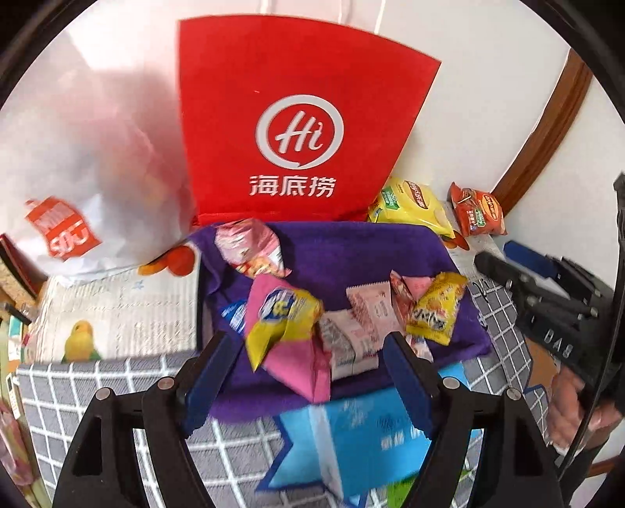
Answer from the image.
Give me the range from the camera to the yellow packet @ (x=285, y=316). Answer in metres. Just the number.
=> 0.184
Is the point at (x=268, y=317) nearer to the point the photo was taken from than the white wrapper @ (x=348, y=344)?
=> Yes.
Say which is more distant from the camera: the crumpled pink bag @ (x=250, y=246) or the pink packet @ (x=301, y=363).
=> crumpled pink bag
Estimate the camera's range to the point at (x=269, y=222). Answer in metres. Just the number.
=> 0.287
Order the point at (x=454, y=255) and the point at (x=206, y=95) by distance to the camera: which is closest?
=> point at (x=206, y=95)
Give the range difference of the point at (x=439, y=330) relative to the point at (x=219, y=373). Answer in metres. Just the number.
=> 0.152
Please compute the straight-line distance between the crumpled pink bag @ (x=250, y=246) and the white wrapper @ (x=348, y=344). Answer in metres. Just the number.
=> 0.133
